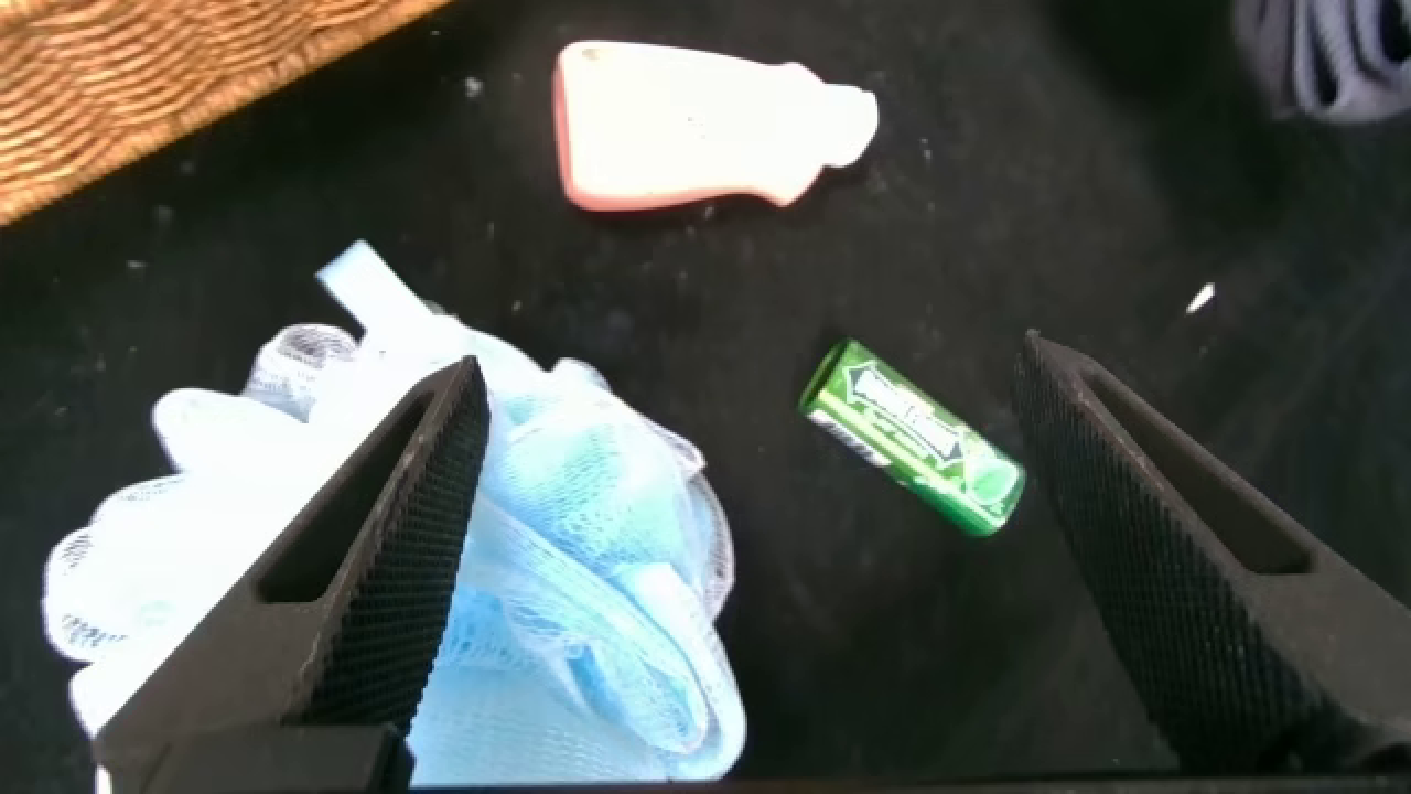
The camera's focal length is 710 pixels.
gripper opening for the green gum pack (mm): 29
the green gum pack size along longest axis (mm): 84
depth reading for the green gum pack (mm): 240
